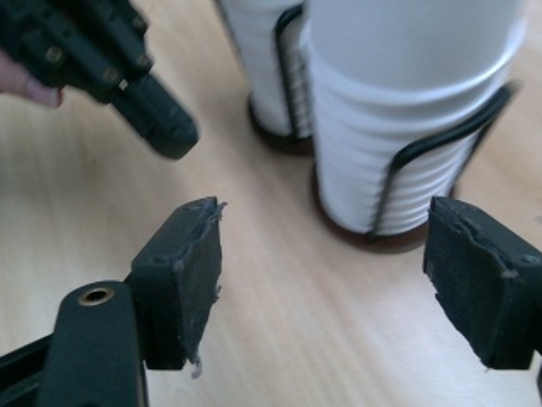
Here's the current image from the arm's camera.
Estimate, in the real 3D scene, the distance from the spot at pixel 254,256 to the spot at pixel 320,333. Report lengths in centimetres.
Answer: 7.3 cm
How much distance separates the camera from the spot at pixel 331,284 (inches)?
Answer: 10.0 in
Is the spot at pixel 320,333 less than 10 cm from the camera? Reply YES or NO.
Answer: NO
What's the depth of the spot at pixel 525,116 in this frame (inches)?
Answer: 11.3 in
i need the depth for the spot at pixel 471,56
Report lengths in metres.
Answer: 0.128 m
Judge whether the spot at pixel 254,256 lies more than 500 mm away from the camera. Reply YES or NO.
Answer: NO
